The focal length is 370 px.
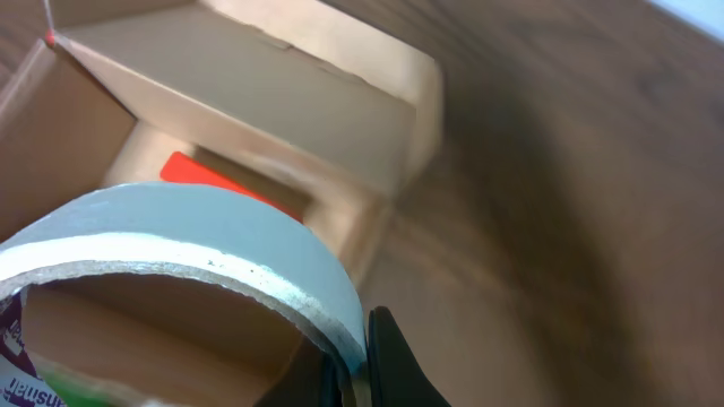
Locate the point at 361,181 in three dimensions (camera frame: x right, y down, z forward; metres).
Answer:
(0.001, -0.011, 0.191)

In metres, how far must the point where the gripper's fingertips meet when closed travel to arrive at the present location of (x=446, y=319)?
0.213

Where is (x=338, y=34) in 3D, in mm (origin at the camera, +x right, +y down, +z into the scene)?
(-15, -126, 274)

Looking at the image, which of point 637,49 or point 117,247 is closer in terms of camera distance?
point 117,247

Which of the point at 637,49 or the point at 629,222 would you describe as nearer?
the point at 629,222

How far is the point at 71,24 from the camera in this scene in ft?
0.609

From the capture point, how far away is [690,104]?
0.356 meters

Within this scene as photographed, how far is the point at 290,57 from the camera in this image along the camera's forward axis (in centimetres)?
27.2

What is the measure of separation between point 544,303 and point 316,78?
256 mm

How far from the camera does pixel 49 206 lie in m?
0.223

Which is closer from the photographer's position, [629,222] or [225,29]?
[225,29]

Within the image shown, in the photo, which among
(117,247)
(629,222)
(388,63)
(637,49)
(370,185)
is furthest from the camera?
(637,49)

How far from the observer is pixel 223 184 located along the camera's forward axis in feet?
0.810

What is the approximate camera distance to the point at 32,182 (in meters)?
0.203

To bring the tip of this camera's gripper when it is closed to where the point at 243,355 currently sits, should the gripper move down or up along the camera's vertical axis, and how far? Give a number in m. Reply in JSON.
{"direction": "down", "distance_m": 0.074}

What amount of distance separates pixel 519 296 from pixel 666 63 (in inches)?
11.05

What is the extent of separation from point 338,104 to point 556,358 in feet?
0.872

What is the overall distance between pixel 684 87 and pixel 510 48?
18.6 cm

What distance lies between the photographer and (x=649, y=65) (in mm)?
355

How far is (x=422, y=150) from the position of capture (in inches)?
12.00

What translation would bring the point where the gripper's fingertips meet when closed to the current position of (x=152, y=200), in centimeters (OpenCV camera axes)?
(-4.1, -3.5, -2.3)

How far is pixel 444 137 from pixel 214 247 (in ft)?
0.893

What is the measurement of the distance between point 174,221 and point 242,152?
177mm

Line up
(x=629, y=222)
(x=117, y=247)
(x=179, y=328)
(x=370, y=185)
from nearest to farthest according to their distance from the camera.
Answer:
(x=117, y=247), (x=370, y=185), (x=179, y=328), (x=629, y=222)

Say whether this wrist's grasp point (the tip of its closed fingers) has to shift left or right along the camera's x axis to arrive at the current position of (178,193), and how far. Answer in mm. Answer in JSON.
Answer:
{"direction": "left", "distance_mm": 38}

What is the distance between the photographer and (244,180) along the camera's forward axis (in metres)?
0.272

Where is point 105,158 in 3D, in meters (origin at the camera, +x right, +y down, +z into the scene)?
(-0.177, -0.030, 0.255)
